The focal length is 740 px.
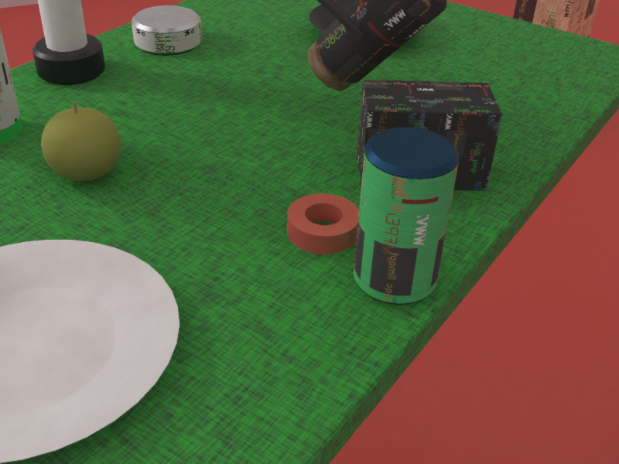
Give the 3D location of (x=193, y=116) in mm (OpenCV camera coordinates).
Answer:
(-125, -124, 795)

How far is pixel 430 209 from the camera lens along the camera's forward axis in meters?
0.51

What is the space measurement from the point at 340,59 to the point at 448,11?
0.40 m

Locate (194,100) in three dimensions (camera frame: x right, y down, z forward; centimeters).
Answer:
(-12.8, -14.6, 82.3)

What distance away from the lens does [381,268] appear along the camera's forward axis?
21.48 inches

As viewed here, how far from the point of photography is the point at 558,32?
3.344 feet

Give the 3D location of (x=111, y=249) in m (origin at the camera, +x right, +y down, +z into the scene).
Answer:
(-0.156, 0.014, 0.586)

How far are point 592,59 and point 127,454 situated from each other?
774mm

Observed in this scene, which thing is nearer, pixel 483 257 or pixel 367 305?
pixel 367 305

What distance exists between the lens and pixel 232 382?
500 mm

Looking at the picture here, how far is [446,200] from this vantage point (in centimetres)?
51.7

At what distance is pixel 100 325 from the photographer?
0.53 meters

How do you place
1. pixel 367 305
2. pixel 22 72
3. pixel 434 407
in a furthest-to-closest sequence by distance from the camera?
pixel 434 407 > pixel 22 72 > pixel 367 305

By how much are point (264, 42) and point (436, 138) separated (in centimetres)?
49.1

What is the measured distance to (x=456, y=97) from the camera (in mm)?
671

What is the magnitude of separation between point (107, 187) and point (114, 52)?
1.002ft

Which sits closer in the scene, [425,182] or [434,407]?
[425,182]

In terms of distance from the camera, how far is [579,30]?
2011 millimetres

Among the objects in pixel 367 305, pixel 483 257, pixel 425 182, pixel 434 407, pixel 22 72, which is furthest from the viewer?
pixel 434 407

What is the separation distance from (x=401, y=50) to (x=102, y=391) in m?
0.63

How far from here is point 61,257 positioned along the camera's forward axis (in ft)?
1.91

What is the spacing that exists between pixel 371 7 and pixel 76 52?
34.6cm
